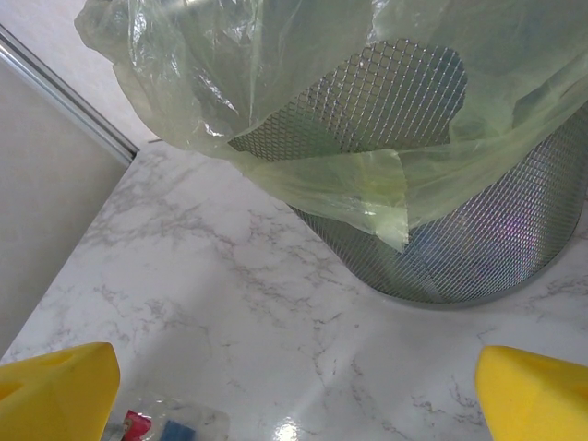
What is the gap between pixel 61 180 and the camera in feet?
2.405

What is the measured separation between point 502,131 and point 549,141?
46mm

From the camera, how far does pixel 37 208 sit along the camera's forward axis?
695mm

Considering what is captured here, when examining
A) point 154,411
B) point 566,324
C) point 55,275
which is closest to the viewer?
point 566,324

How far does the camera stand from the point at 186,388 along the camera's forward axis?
372mm

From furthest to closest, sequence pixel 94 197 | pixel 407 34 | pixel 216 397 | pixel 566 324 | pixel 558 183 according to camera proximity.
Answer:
pixel 94 197
pixel 216 397
pixel 566 324
pixel 558 183
pixel 407 34

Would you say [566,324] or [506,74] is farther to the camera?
[566,324]

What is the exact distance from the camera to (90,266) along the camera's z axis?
1.995 ft

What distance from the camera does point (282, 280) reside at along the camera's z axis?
1.290 feet

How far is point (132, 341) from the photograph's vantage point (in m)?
0.453

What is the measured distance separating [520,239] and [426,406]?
13.8cm

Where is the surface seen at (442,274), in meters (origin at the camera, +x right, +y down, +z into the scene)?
(0.098, 0.036, 0.239)

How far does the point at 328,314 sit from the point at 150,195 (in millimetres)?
437

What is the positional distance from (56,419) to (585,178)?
0.276 metres

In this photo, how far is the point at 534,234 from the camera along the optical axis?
21.5cm

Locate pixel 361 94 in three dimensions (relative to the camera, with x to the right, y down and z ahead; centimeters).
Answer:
(2.2, -4.0, 11.6)

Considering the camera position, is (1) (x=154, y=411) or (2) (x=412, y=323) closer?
(2) (x=412, y=323)

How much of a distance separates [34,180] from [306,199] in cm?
72.2

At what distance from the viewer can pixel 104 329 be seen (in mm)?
494

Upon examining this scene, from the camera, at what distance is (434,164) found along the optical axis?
0.143m

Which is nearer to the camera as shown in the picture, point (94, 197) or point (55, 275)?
point (55, 275)

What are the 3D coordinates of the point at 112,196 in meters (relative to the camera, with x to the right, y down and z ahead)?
(-0.362, -0.047, 0.721)

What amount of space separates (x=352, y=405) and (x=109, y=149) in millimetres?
763
